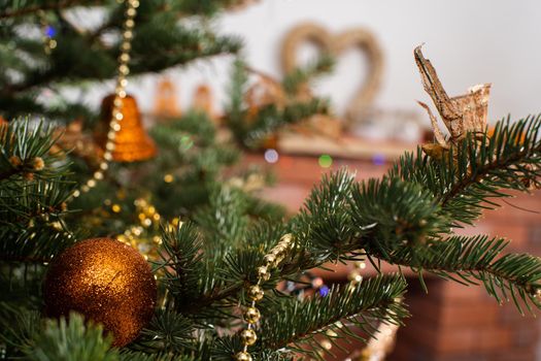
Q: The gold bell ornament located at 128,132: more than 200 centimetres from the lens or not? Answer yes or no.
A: No.
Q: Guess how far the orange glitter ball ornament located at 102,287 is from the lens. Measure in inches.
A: Roughly 19.9 inches.
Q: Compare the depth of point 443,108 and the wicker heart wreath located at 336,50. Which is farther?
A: The wicker heart wreath located at 336,50.
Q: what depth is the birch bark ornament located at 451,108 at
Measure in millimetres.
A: Roughly 513 millimetres.
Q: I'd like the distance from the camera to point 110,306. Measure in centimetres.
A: Roughly 50.4 centimetres.
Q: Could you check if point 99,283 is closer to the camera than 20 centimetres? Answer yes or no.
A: No.
